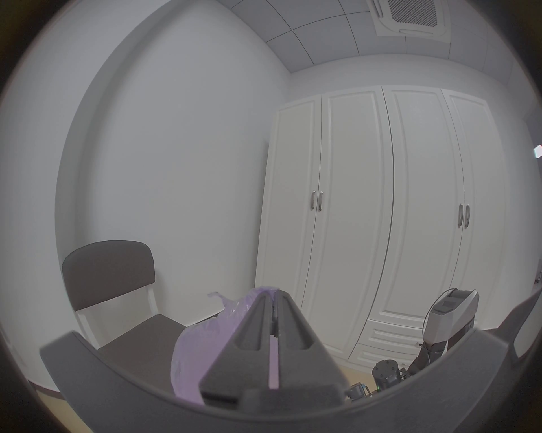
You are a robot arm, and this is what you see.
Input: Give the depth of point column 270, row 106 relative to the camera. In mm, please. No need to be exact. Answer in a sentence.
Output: It's roughly 1281 mm from the lens.
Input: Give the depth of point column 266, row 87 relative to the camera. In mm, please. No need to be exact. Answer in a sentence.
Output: It's roughly 1193 mm from the lens.
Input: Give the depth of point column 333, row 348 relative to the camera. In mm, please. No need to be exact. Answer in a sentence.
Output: It's roughly 699 mm from the lens.
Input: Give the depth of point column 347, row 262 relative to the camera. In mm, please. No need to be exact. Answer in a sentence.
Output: It's roughly 702 mm from the lens.
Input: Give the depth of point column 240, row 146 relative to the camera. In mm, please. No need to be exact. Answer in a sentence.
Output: It's roughly 1071 mm from the lens.
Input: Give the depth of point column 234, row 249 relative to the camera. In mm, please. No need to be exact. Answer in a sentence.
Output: It's roughly 1138 mm from the lens.
